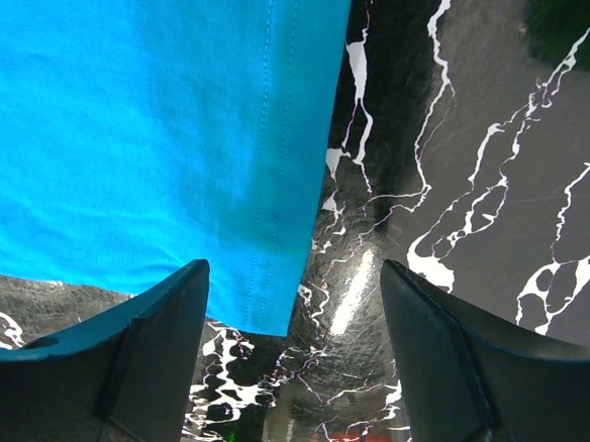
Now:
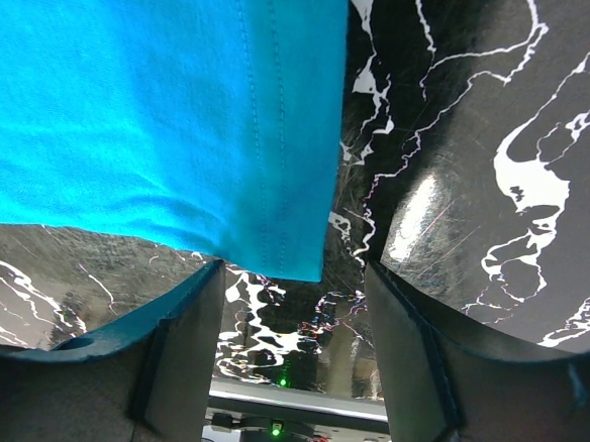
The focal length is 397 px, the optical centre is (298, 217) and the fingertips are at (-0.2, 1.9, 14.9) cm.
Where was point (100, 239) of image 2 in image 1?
[107, 297]
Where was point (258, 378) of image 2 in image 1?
[211, 436]
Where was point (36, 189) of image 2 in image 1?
[76, 254]
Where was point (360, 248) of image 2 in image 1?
[316, 312]
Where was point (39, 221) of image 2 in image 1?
[65, 279]
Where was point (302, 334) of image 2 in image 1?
[261, 387]
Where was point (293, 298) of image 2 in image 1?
[259, 352]
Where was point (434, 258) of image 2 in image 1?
[370, 321]
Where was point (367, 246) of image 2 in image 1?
[322, 310]
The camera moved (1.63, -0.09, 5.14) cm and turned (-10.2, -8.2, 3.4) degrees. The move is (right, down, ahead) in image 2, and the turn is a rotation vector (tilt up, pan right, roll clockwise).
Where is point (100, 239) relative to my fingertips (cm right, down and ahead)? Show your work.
In image 1: (107, 297)
Lens distortion: small
With the camera's turn undone = (107, 297) rotated by (10.2, 8.2, -3.4) degrees = (179, 232)
Shift in x = 179 - 100 = 79 px
Pixels from centre = 179 - 298 = -119 px
Depth = (focal length · move right - pixels from centre · move ahead) / shift = (397 · 1.63 - (-119) · 5.14) / 79 = (647.11 - (-611.66)) / 79 = 1258.77 / 79 = 15.9 cm
Right of the camera = (x - centre x) · depth / focal length = (100 - 298) · 15.9 / 397 = -7.9 cm
Down from the camera = (y - centre y) · depth / focal length = (239 - 217) · 15.9 / 397 = 0.9 cm
Offset = (right, down, depth) - fingertips = (-7.9, 0.9, 15.9) - (-0.2, 1.9, 14.9) = (-7.7, -1.0, 1.0) cm
Between the fingers? no
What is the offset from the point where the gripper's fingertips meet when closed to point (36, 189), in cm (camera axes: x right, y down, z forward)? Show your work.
In image 1: (76, 254)
Lens distortion: small
With the camera's turn undone = (76, 254) rotated by (10.2, 8.2, -3.4) degrees = (146, 194)
Shift in x = 146 - 36 = 110 px
Pixels from centre = 146 - 298 = -152 px
Depth = (focal length · move right - pixels from centre · move ahead) / shift = (397 · 1.63 - (-152) · 5.14) / 110 = (647.11 - (-781.28)) / 110 = 1428.39 / 110 = 13.0 cm
Right of the camera = (x - centre x) · depth / focal length = (36 - 298) · 13.0 / 397 = -8.6 cm
Down from the camera = (y - centre y) · depth / focal length = (189 - 217) · 13.0 / 397 = -0.9 cm
Offset = (right, down, depth) - fingertips = (-8.6, -0.9, 13.0) - (-0.2, 1.9, 14.9) = (-8.4, -2.8, -1.9) cm
Between the fingers? no
